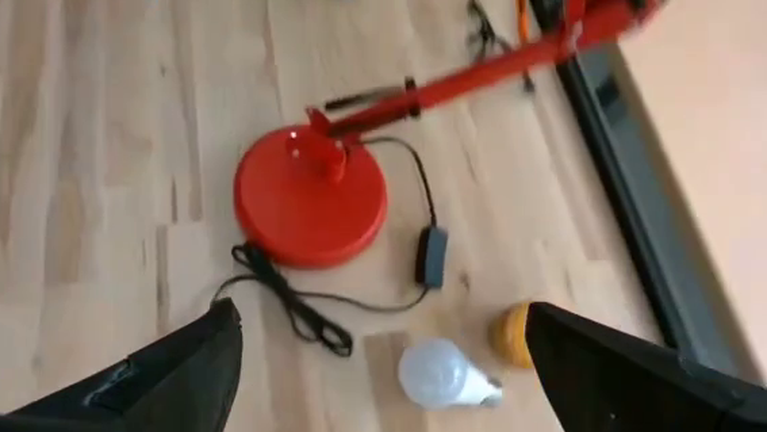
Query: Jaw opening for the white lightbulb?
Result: 7.2 cm
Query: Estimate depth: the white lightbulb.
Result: 35.7 cm
